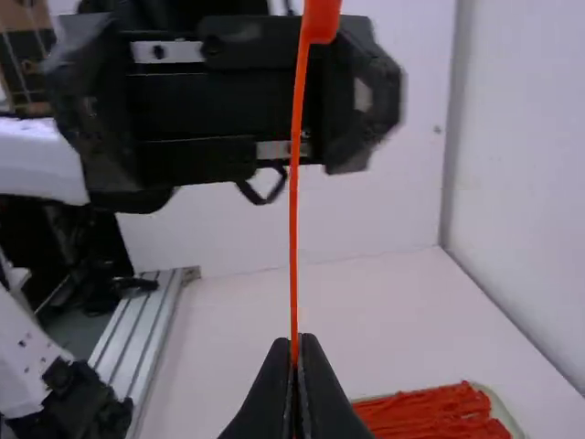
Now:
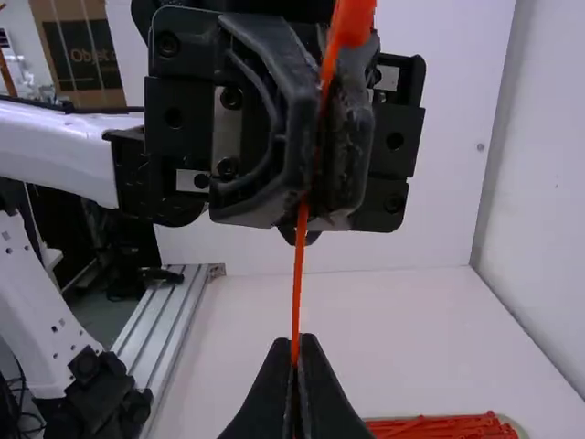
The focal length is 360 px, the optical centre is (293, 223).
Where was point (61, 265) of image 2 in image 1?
[30, 284]
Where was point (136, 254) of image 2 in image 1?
[111, 267]
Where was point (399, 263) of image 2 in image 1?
[372, 249]
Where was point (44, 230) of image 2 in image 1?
[8, 249]
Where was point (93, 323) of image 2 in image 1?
[72, 341]
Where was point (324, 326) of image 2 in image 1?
[302, 317]
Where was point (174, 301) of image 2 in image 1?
[150, 307]
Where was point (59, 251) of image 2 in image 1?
[27, 270]
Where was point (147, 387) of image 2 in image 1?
[127, 396]
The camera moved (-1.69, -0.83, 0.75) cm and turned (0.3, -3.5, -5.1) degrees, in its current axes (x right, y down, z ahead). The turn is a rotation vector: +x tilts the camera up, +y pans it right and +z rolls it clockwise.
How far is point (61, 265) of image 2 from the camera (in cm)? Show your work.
In image 1: (30, 284)
Lens distortion: small
Without the rotation = (30, 284) rotated by (-0.3, 3.5, 5.1) degrees = (58, 262)
Parallax in x = 58 − 61 = -3 px, too small to triangulate
Estimated depth ≈ 194.9 cm
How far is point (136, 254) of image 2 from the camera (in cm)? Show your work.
In image 1: (111, 267)
Lens distortion: small
Without the rotation = (111, 267) rotated by (-0.3, 3.5, 5.1) degrees = (135, 253)
Parallax in x = 135 − 136 = -1 px, too small to triangulate
Estimated depth ≈ 203.7 cm
